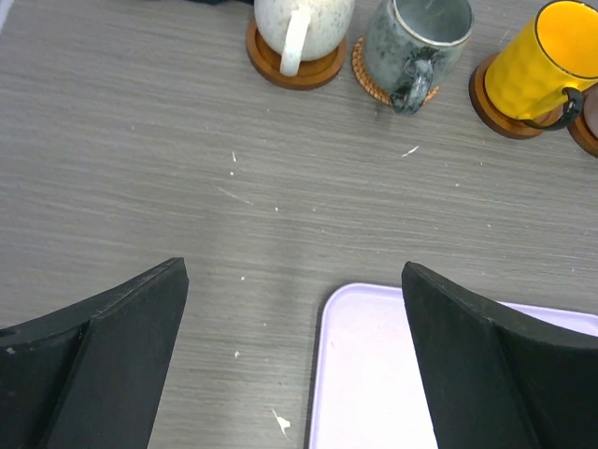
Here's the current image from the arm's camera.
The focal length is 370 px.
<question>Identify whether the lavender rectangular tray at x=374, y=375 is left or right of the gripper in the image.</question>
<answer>right</answer>
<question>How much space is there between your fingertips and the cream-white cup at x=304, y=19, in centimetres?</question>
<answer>about 24.9 cm</answer>
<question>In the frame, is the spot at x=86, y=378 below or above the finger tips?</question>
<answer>below</answer>
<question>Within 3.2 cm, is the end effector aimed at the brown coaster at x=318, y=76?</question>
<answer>no</answer>
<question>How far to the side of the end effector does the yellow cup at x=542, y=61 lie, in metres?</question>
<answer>0.227 m right</answer>
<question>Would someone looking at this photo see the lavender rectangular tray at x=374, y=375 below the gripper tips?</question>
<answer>yes</answer>
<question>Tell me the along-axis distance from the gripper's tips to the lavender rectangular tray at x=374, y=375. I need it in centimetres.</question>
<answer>about 2.2 cm</answer>
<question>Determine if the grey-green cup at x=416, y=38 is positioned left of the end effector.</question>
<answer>no</answer>
